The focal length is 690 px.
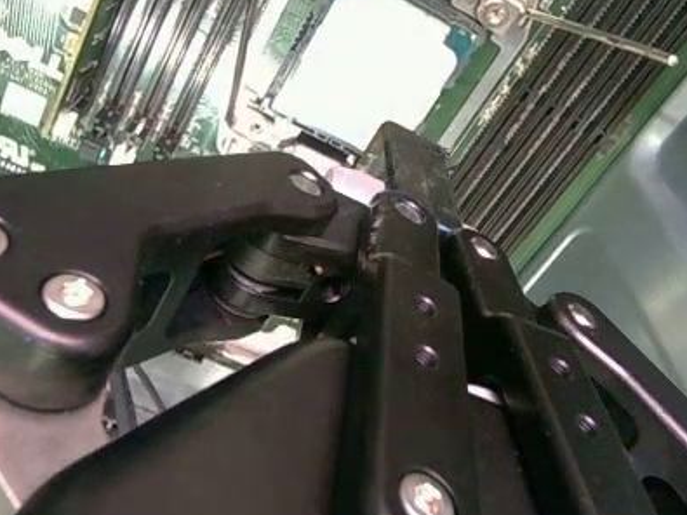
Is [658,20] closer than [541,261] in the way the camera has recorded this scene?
Yes

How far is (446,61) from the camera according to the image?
0.21m

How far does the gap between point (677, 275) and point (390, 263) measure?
130 millimetres

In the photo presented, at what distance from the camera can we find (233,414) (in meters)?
0.07

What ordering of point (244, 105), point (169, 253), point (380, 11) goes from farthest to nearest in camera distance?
point (244, 105) > point (380, 11) > point (169, 253)

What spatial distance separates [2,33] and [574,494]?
0.22 metres

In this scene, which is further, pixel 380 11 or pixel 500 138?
pixel 500 138

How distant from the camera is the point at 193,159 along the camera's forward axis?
0.10 metres

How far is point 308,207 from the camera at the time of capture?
107 millimetres

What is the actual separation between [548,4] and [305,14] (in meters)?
0.08

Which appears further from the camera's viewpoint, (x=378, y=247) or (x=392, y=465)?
(x=378, y=247)

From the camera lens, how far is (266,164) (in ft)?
0.36

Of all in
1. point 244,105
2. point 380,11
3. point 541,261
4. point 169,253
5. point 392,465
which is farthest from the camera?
point 541,261

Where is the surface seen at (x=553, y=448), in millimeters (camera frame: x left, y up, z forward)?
(-24, -22, 81)

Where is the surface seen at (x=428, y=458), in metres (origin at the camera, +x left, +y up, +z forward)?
(-0.008, -0.019, 0.069)

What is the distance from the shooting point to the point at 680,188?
211 mm

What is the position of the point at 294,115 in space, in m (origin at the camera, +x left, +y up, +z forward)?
(0.016, 0.047, 0.224)

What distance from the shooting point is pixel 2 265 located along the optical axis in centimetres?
6.8

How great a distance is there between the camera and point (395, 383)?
0.08 meters

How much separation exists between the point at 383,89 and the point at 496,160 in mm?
50

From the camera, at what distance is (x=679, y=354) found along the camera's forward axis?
18.3 centimetres

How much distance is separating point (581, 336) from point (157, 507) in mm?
79

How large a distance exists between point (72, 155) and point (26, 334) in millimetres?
195
